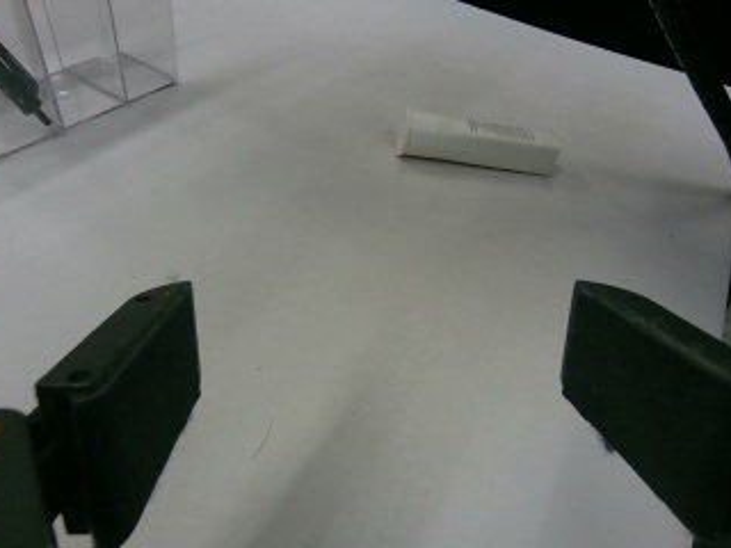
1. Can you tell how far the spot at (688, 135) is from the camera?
Roughly 35.9 cm.
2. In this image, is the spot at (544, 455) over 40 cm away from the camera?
no
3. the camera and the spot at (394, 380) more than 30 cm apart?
no
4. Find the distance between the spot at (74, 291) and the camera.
Approximately 18.2 cm.
